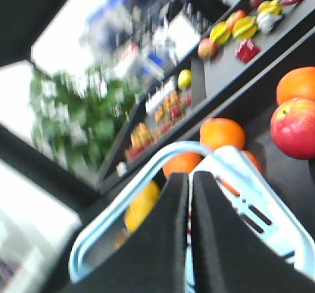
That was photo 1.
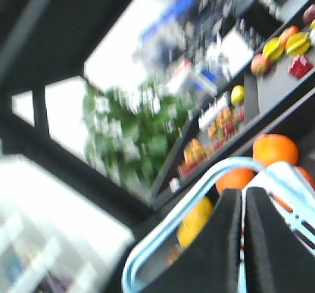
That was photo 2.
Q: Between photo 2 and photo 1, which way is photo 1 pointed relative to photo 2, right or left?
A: right
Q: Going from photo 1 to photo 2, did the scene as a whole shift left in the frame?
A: no
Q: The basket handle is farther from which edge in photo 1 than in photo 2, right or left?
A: right
